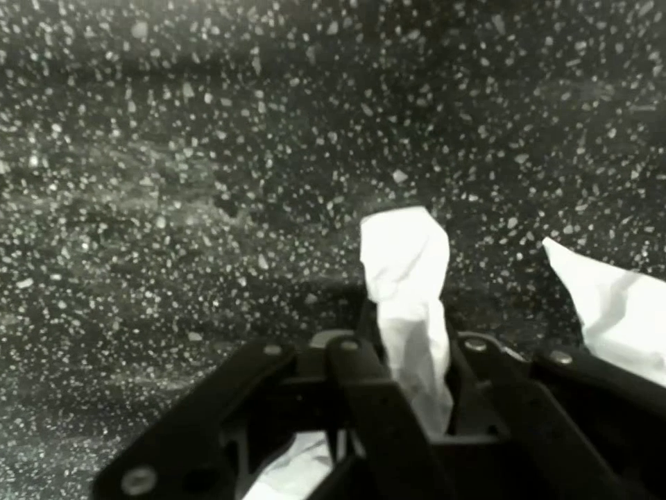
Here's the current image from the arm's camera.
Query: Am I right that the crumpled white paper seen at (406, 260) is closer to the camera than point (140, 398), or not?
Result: Yep.
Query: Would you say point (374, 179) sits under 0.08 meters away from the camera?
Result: Nope.
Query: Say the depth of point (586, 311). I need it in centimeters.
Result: Approximately 15.2 centimeters.
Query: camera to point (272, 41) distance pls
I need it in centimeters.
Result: Approximately 13.7 centimeters.
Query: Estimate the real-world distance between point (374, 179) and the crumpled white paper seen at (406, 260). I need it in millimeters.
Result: Approximately 26 millimeters.
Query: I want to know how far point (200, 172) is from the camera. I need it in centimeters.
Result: Approximately 15.5 centimeters.
